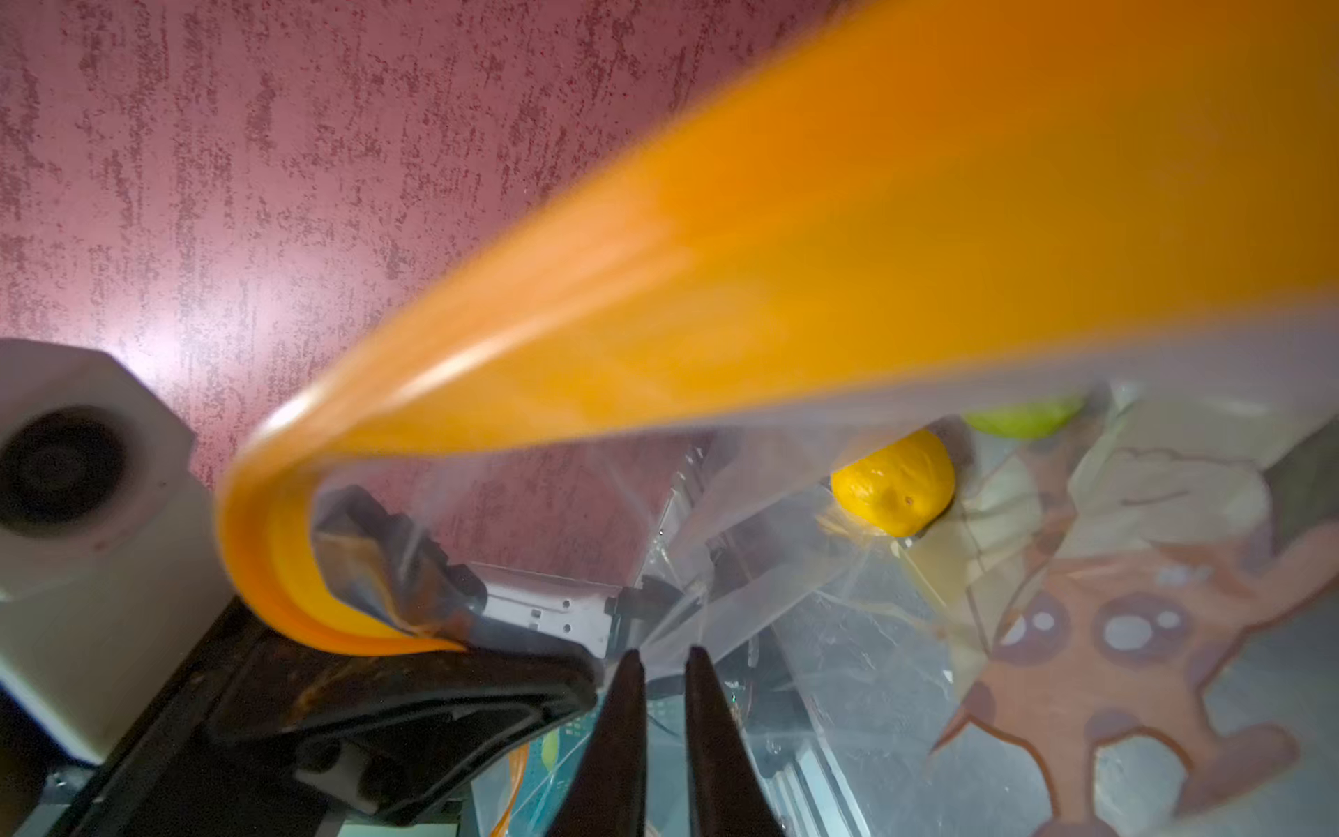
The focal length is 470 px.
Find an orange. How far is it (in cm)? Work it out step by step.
Location: (895, 489)
Endpoints: (852, 513), (951, 464)
Size in the image = √((951 − 852)² + (513 − 464)²) = 110 px
Actual size ≈ 6.8 cm
Distance = focal length × actual size ÷ size in the image = 470 × 6.8 ÷ 110 = 29.1 cm
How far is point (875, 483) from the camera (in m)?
0.302
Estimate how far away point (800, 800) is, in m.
0.360
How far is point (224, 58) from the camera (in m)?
0.454
